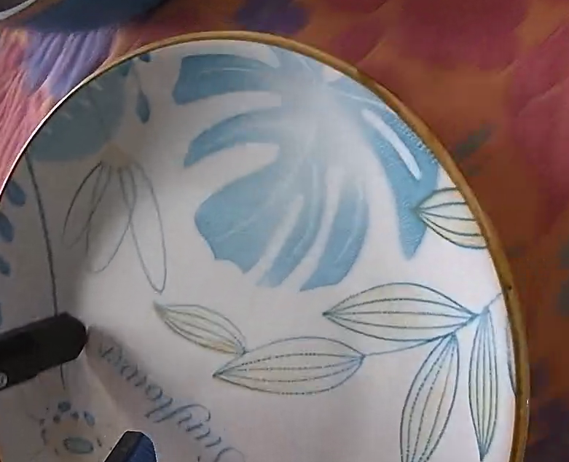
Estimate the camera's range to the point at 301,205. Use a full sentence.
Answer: The range from the camera to the point at 301,205 is 12.3 cm.
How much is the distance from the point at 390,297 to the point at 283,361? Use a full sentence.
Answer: The segment joining the point at 390,297 and the point at 283,361 has a length of 3.9 cm.
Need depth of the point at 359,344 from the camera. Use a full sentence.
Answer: Measured from the camera, the point at 359,344 is 11.4 cm away.
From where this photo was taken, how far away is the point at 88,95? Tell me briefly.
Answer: The point at 88,95 sits 13.8 cm from the camera.
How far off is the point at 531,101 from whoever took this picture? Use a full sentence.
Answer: The range from the camera to the point at 531,101 is 11.0 cm.
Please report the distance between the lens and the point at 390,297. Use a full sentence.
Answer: The camera sees the point at 390,297 at a depth of 10.8 cm.
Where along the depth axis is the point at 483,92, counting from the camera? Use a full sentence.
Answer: In this image, the depth of the point at 483,92 is roughly 11.7 cm.
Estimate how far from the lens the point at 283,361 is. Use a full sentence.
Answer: From the viewpoint of this photo, the point at 283,361 is 12.6 cm away.
